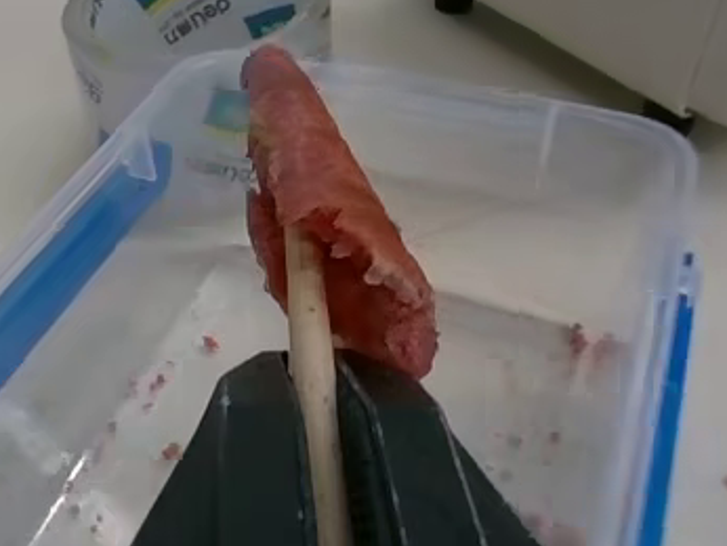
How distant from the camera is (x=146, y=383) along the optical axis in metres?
0.225

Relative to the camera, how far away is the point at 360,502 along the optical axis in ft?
0.234

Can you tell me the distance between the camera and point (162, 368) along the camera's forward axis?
9.01 inches

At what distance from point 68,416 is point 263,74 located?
0.116 meters

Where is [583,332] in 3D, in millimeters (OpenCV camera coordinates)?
(62, 17, 247)

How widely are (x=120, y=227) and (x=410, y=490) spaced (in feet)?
0.601

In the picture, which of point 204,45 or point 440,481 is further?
point 204,45

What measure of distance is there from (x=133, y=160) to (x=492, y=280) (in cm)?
11.4

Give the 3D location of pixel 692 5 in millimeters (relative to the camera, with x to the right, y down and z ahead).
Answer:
(99, -81, 272)

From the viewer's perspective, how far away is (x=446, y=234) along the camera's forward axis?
0.279 meters

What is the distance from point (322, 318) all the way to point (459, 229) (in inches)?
7.38

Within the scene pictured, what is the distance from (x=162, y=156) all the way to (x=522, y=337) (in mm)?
118

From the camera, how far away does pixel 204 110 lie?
0.809 ft

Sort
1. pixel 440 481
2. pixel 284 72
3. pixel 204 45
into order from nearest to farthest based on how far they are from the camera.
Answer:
pixel 440 481 < pixel 284 72 < pixel 204 45

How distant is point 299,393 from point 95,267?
0.155m

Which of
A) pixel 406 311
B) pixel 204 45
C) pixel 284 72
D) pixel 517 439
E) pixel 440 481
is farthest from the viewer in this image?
pixel 204 45

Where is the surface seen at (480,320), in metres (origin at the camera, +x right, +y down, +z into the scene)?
(0.033, 0.014, 0.251)

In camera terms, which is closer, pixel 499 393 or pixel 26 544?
pixel 26 544

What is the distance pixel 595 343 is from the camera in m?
0.244

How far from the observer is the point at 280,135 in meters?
0.126

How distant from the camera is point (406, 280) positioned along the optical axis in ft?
0.304

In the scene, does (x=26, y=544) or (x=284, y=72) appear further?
(x=26, y=544)

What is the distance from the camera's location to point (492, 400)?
23.0 centimetres
